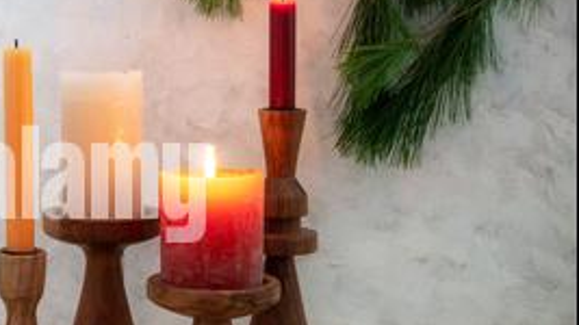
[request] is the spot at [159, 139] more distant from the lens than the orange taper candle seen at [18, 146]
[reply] Yep.
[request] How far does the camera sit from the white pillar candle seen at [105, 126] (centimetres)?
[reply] About 151.9 cm.
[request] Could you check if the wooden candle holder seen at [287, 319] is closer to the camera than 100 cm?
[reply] Nope.
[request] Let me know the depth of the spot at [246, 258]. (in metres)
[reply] About 1.441 m.
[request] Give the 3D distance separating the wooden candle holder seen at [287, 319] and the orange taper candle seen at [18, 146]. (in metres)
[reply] About 0.262 m.
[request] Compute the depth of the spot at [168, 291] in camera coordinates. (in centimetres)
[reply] About 144.2 cm.
